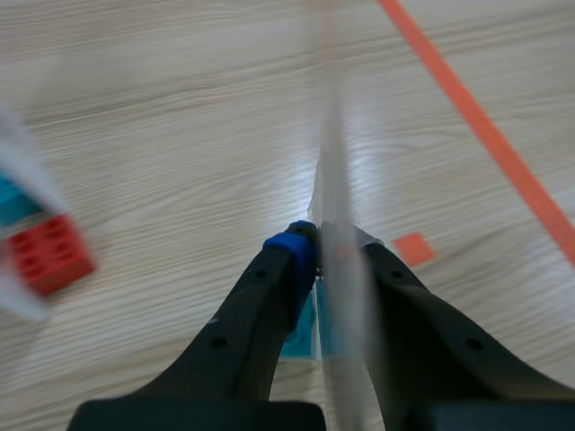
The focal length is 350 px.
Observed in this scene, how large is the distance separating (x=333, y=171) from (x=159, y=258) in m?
0.125

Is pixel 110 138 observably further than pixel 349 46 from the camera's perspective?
No

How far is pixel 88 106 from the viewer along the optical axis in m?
0.264

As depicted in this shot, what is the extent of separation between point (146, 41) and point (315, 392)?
303 millimetres

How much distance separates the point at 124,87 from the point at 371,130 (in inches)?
7.66

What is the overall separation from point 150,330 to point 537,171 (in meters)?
0.280

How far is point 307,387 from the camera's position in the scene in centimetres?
18.2

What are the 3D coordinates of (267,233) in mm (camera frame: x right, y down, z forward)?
(-15, 6, 222)

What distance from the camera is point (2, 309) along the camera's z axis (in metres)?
0.195

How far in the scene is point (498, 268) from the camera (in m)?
0.216

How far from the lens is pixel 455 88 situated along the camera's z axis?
28.8cm

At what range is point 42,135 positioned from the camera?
0.251 m

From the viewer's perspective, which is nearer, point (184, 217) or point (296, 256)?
point (296, 256)

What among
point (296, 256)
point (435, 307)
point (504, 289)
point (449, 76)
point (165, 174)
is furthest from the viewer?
point (449, 76)

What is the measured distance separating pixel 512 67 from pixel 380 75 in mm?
120

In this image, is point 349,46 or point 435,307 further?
point 349,46

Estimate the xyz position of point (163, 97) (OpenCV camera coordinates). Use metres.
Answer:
(-0.098, -0.097, 0.271)

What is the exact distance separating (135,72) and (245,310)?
0.272 meters

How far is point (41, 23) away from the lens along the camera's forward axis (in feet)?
1.002

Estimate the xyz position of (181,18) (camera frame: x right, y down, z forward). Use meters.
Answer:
(-0.098, -0.185, 0.316)

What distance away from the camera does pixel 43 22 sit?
0.306 metres

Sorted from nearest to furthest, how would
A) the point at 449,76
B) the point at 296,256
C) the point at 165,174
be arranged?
the point at 296,256
the point at 165,174
the point at 449,76

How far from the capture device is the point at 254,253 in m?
0.215
